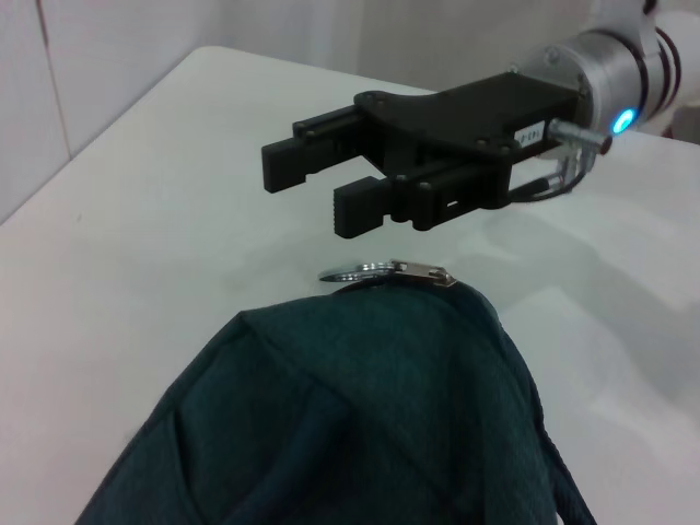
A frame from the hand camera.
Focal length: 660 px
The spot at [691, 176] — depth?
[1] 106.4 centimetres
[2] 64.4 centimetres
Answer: 2
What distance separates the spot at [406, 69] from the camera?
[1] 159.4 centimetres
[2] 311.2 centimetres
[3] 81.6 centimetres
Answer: 1
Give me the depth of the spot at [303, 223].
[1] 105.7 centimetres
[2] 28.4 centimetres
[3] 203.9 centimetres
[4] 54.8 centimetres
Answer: 4
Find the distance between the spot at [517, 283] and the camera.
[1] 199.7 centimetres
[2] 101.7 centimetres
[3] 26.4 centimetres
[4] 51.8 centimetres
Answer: 4
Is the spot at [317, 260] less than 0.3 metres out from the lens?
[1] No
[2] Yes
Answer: 1
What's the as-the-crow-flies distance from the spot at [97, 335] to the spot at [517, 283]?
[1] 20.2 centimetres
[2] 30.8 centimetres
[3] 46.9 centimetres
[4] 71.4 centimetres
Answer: 2
